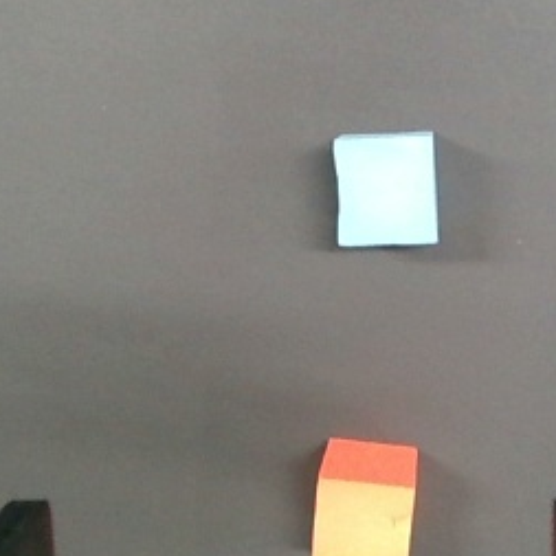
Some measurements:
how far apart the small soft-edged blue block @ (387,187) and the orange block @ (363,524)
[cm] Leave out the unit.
20.9
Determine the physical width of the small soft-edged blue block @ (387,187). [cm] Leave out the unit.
6.0
